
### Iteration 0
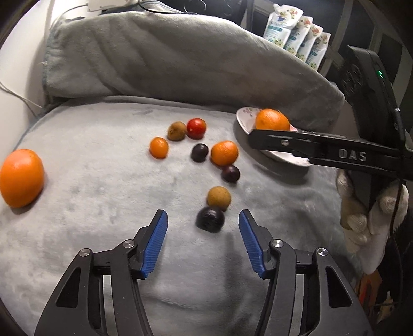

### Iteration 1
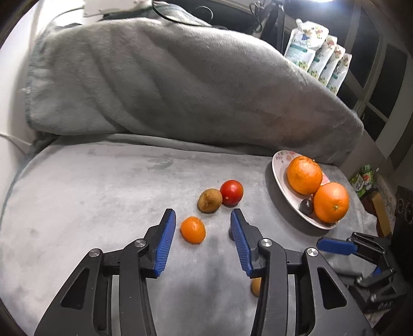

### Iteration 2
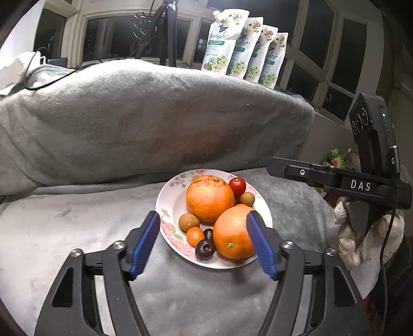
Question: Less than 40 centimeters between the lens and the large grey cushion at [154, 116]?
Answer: Yes

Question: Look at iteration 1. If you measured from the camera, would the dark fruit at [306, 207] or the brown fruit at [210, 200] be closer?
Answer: brown fruit

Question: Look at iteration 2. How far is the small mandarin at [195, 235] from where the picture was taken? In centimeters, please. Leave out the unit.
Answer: 18.7

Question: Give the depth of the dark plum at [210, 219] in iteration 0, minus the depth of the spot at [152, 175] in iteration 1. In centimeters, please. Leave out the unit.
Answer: -5.8

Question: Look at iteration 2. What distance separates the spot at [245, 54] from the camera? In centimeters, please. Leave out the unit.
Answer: 35.2

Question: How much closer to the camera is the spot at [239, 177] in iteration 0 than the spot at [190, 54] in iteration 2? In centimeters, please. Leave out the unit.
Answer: 55.6

